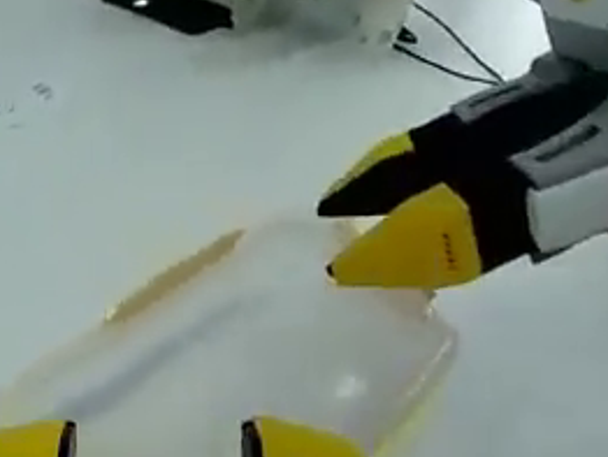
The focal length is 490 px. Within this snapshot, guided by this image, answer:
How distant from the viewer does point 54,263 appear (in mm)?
255

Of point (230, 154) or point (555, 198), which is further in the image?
point (230, 154)

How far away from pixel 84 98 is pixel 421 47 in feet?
1.628

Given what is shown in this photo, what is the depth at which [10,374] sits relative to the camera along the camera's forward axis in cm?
20.1

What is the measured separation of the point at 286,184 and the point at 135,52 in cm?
23.3

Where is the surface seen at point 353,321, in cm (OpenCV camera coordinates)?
(3.1, 5.5, 29.2)

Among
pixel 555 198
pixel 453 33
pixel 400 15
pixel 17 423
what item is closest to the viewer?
pixel 555 198

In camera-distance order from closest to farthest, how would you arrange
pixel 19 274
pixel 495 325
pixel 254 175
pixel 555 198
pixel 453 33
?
pixel 555 198, pixel 19 274, pixel 495 325, pixel 254 175, pixel 453 33

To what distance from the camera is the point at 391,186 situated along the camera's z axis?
0.205 metres

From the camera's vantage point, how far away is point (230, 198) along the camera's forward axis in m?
0.337

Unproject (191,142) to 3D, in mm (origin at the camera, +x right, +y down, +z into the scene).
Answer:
(-86, -66, 368)

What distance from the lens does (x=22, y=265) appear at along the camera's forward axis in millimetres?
245

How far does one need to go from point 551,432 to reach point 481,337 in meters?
0.084

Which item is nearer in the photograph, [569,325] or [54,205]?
[54,205]

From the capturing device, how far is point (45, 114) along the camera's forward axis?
34.7 centimetres

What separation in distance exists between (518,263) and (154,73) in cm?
36.9

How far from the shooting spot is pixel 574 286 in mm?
381

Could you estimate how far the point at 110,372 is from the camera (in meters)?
0.222

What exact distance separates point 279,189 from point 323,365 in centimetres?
14.2

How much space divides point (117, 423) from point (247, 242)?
14.3cm

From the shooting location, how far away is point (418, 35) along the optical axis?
71.1 cm

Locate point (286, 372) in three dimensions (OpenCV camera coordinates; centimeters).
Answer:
(-0.7, 7.6, 25.4)

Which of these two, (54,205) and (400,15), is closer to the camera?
(54,205)
